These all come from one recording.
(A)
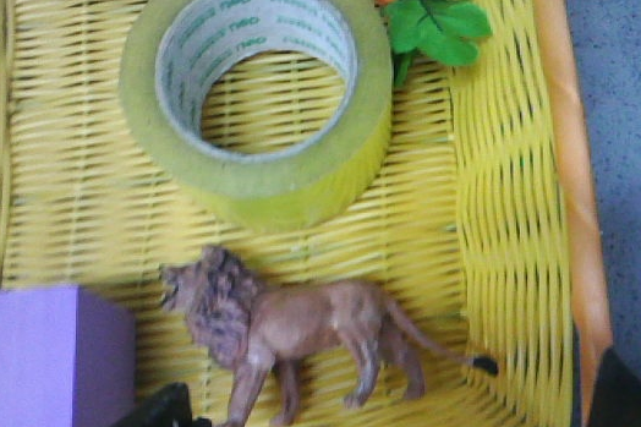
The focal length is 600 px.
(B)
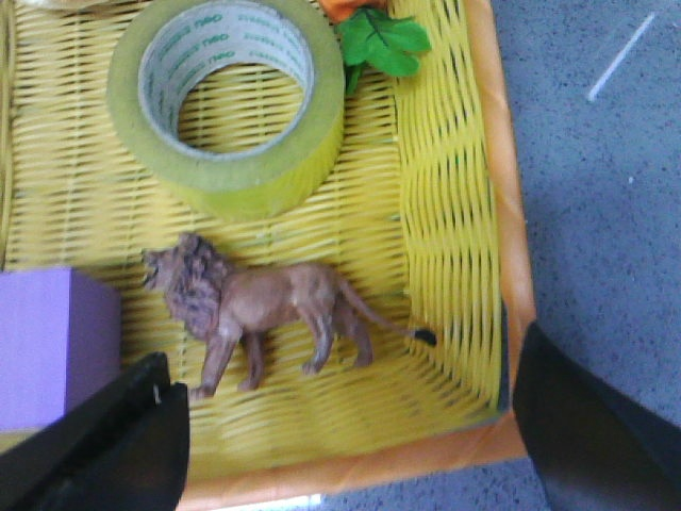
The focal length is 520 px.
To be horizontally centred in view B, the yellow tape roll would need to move right.
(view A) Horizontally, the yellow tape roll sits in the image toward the left.
